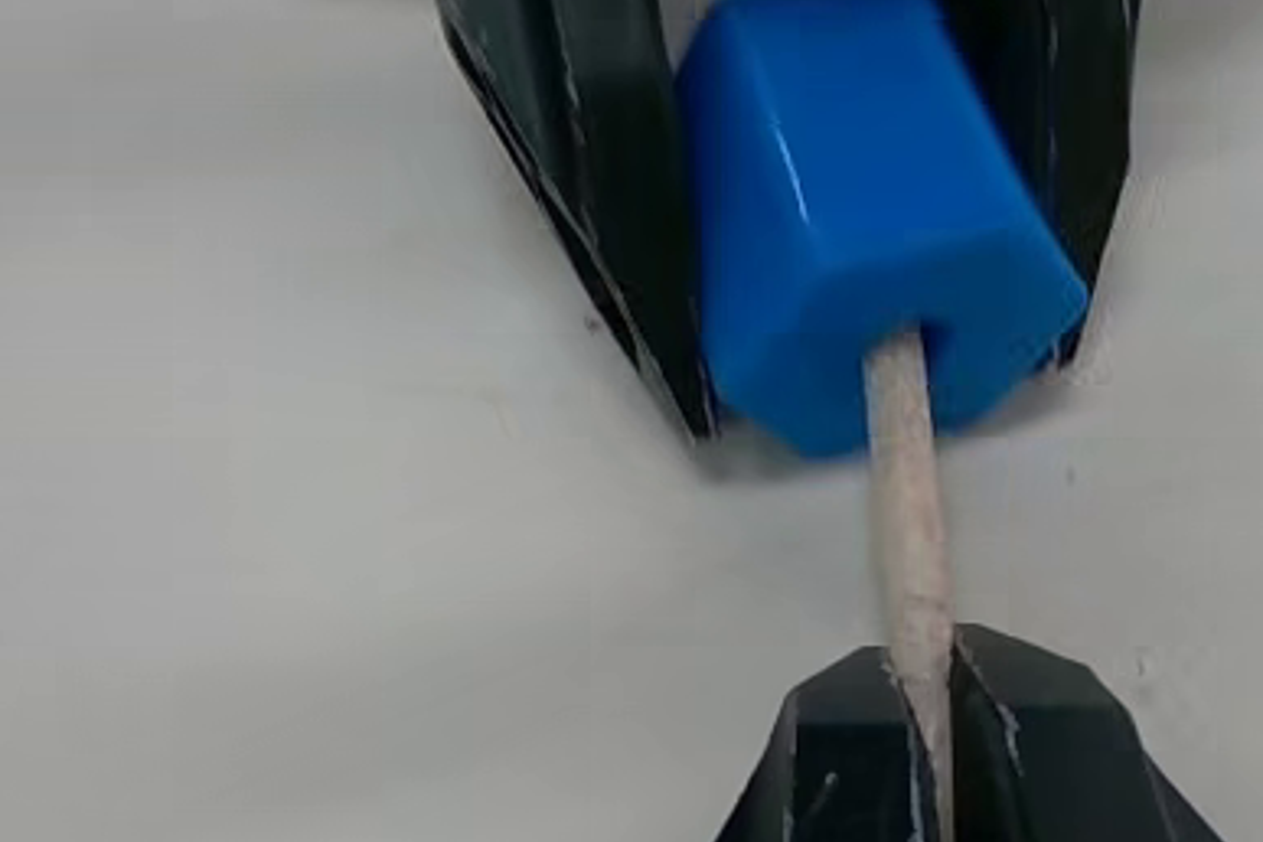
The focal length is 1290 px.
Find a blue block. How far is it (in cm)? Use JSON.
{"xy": [869, 210], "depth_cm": 9.8}
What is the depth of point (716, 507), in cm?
11.4
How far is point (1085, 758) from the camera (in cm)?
7.4
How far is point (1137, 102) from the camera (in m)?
0.134
